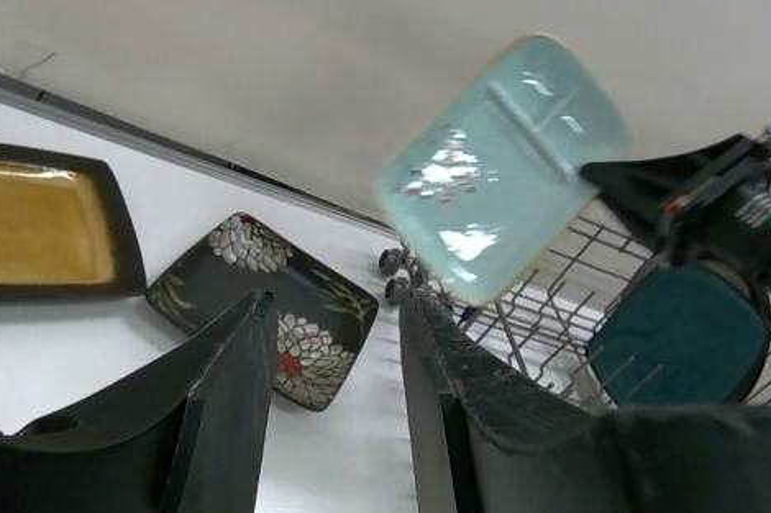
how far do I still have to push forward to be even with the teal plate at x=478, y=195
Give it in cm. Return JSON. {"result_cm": 25.0}
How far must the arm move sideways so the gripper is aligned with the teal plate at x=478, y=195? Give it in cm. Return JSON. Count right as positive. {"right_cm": 9.7}
